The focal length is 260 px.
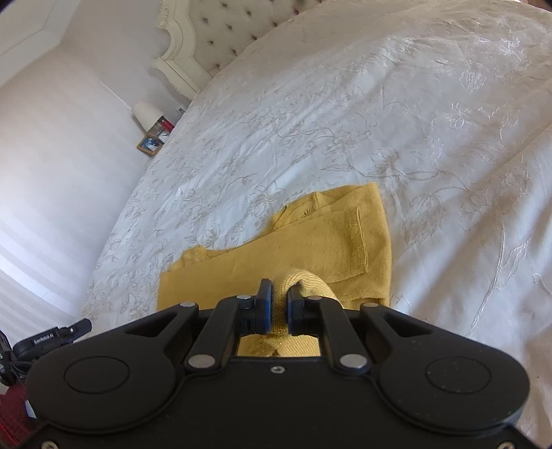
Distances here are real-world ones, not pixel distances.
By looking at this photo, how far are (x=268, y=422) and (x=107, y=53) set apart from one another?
7.279 ft

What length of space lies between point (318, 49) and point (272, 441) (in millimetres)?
971

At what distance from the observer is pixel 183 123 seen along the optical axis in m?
1.181

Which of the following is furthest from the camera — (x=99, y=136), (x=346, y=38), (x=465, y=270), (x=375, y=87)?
(x=99, y=136)

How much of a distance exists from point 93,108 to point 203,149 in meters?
1.451

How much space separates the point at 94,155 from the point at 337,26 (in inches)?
65.26

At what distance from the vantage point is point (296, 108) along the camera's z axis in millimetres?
533

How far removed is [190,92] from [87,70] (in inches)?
39.59

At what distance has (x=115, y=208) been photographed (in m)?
1.476

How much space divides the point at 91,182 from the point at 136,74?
0.862 m

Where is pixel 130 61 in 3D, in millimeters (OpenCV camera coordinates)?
(-1096, -1207, 1349)

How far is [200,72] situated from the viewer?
4.549ft

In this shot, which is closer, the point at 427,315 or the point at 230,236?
the point at 427,315

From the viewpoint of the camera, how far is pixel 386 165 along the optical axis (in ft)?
0.930

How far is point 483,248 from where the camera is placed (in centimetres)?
16.3

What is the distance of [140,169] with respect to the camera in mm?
1696

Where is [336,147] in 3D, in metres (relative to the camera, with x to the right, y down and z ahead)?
(0.084, -0.118, 0.361)

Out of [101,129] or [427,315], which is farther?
[101,129]

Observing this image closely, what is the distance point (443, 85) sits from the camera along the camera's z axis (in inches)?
11.23

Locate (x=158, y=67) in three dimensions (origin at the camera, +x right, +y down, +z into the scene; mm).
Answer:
(-819, -1076, 1350)

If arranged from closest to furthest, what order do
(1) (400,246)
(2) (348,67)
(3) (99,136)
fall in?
(1) (400,246) → (2) (348,67) → (3) (99,136)

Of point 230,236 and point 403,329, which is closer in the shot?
point 403,329

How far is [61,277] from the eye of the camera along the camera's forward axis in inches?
41.02
